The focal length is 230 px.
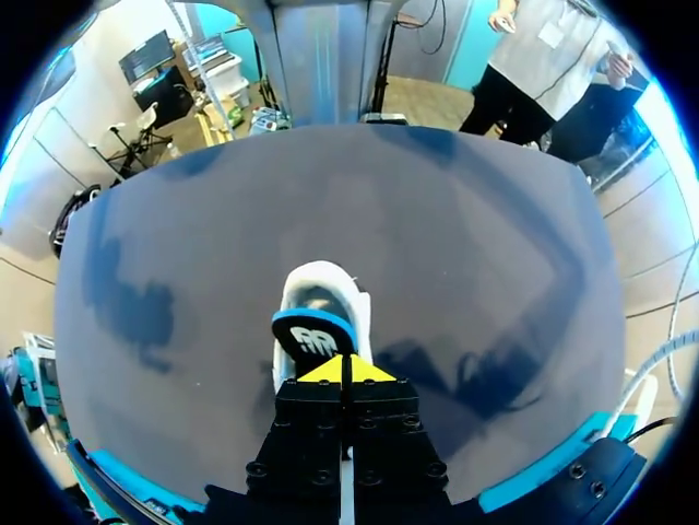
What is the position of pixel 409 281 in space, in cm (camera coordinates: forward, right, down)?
(27.3, 7.4, 1.7)

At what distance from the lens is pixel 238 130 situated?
4.375 feet

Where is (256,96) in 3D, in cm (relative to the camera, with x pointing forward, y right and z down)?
(145.6, -78.2, -145.5)

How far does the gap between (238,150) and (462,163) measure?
15.27 inches

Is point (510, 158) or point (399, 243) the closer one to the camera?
point (399, 243)

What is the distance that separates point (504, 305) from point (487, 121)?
1.048 meters

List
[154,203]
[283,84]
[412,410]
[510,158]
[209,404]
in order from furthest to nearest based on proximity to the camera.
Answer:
1. [283,84]
2. [510,158]
3. [154,203]
4. [209,404]
5. [412,410]

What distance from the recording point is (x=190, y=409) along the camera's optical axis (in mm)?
215

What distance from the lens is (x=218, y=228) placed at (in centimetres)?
28.9

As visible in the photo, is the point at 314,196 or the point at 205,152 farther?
the point at 205,152

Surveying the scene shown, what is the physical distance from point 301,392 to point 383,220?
0.253 m

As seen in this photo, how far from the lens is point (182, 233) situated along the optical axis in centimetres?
28.6

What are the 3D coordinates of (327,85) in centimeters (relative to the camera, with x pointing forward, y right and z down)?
(48.5, -5.7, -49.5)

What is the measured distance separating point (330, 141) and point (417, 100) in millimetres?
1746

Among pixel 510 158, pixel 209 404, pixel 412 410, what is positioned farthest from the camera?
pixel 510 158

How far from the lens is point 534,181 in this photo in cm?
33.9

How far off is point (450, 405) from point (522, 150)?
0.535m

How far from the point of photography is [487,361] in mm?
244

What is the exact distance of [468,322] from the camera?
0.260 metres

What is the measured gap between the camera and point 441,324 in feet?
0.849

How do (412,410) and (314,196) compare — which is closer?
(412,410)

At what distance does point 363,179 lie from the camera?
314mm

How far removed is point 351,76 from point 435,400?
0.746 metres
